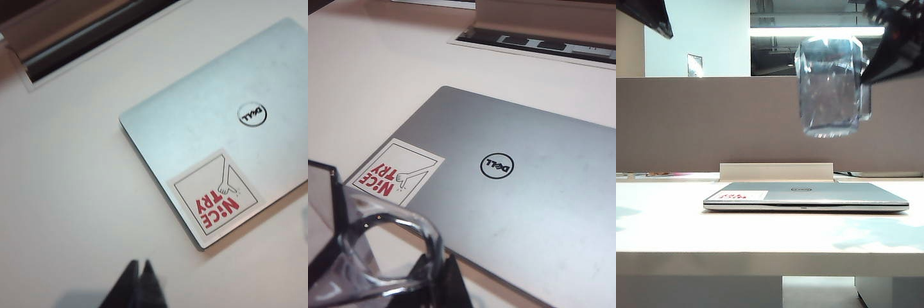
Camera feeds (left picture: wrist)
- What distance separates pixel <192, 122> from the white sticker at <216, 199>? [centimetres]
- 11.8 cm
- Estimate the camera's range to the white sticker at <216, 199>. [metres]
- 0.363 m
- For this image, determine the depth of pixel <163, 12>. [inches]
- 21.5 in
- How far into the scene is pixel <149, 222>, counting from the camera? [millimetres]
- 385 mm
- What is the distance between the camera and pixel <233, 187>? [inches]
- 14.4 in
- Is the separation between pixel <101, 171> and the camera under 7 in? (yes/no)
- no
